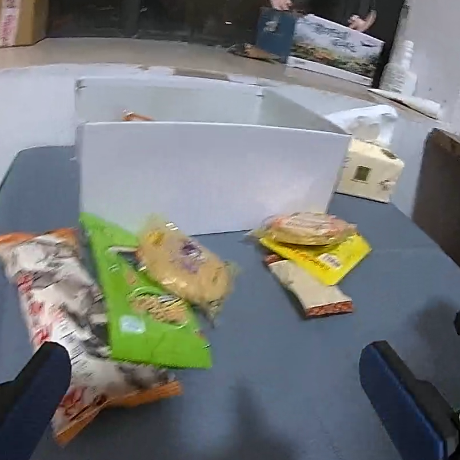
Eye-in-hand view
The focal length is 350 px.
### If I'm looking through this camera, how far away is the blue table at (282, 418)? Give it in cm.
20.9 cm

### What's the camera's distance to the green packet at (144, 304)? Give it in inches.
9.3 in

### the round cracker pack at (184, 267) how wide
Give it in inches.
3.4 in

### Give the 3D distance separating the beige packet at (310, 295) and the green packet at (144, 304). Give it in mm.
141 mm

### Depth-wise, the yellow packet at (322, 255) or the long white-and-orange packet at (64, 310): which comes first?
the long white-and-orange packet

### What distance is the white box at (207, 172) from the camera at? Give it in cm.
31.9 cm

